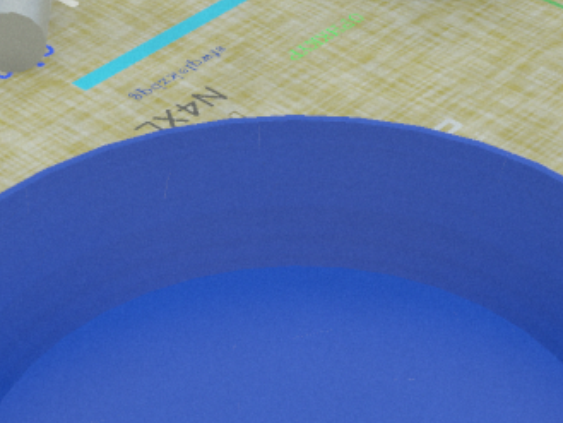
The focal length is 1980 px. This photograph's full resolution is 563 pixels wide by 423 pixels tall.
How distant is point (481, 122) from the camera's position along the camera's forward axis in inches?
28.22

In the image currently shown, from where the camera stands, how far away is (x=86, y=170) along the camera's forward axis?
2.054 feet

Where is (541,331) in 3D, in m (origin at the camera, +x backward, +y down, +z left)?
(-0.614, 0.037, -0.081)

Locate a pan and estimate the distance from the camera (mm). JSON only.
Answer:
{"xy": [267, 420], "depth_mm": 589}

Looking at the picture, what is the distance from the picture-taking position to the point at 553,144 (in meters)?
0.70

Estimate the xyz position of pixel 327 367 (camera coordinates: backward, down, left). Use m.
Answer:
(-0.607, 0.048, -0.014)

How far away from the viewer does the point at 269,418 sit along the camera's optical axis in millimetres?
590

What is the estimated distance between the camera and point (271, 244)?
64.5 cm

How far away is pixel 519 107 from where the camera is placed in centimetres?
72.4

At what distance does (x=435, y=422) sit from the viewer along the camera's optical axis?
0.59 meters

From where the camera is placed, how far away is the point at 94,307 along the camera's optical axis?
62.8cm
